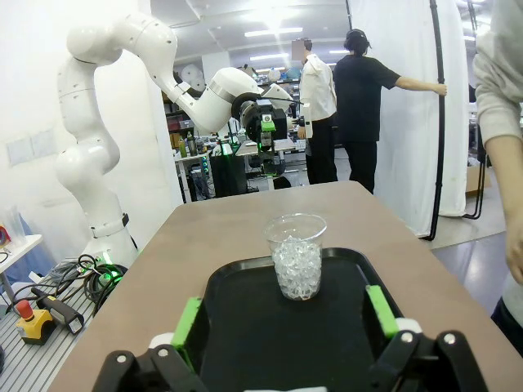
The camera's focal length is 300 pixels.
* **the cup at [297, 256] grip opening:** 6.7 cm.
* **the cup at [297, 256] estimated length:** 12.2 cm.
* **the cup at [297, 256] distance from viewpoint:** 37.2 cm.
